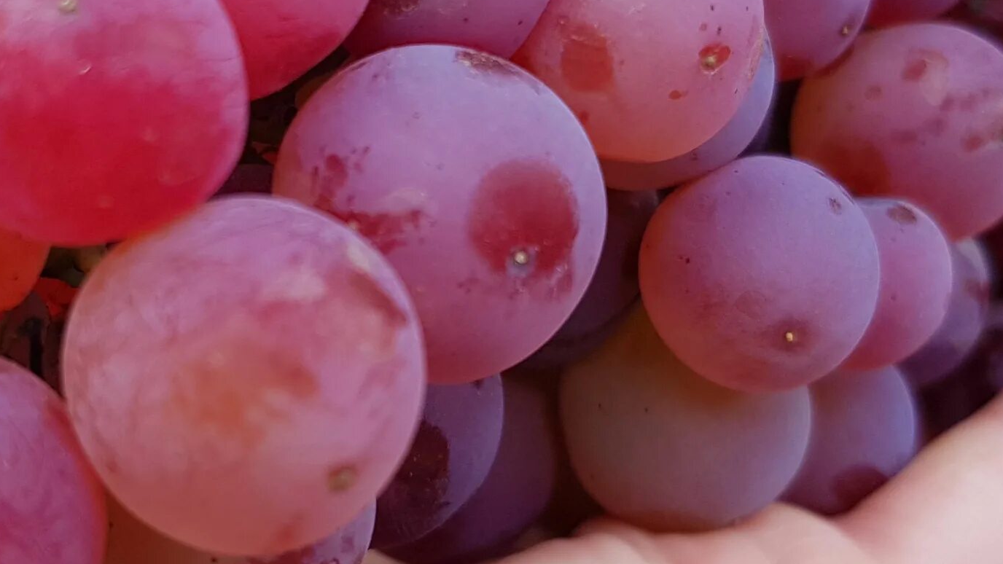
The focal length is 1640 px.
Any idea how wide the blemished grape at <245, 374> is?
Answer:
It measures about 2.3 cm.
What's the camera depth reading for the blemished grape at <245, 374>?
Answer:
The blemished grape at <245, 374> sits about 10.2 cm away.
